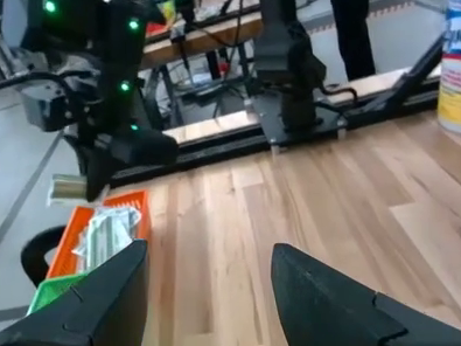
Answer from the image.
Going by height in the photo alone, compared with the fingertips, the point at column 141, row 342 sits lower.
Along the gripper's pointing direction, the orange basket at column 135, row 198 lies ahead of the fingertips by 40 cm.
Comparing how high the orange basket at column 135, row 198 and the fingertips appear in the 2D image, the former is higher.
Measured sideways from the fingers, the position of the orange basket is 8 cm to the left.
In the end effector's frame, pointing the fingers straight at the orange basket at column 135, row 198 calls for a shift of 8 cm to the left and 12 cm down.
